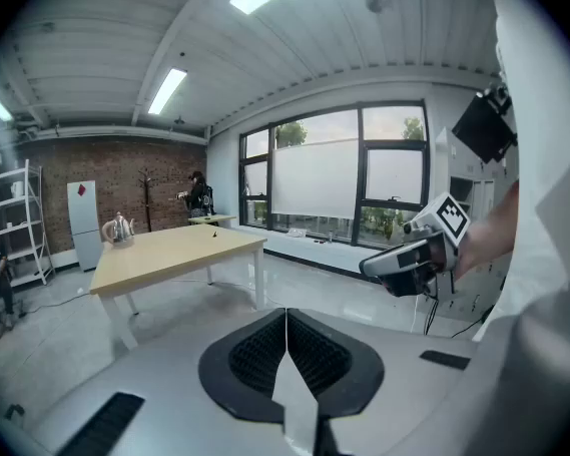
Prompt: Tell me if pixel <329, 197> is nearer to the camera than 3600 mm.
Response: Yes

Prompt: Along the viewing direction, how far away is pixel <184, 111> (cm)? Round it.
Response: Roughly 226 cm from the viewpoint.

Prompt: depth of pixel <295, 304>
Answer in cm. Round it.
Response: Depth: 141 cm.

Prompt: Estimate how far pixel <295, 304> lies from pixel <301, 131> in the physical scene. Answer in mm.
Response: Looks like 2673 mm.

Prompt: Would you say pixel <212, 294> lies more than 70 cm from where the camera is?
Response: Yes

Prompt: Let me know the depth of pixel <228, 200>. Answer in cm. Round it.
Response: Pixel <228, 200> sits about 328 cm away.

